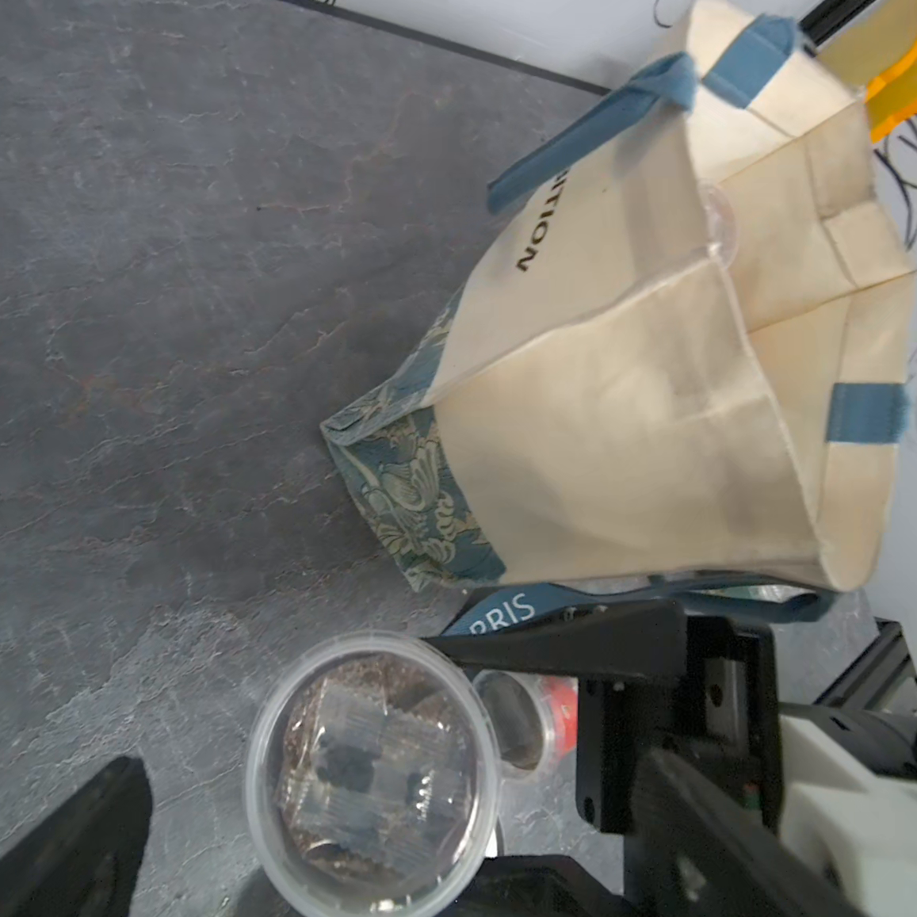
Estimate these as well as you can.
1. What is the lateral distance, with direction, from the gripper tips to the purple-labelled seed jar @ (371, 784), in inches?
0.2 inches to the left
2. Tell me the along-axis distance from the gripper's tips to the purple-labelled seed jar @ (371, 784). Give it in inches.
1.2 inches
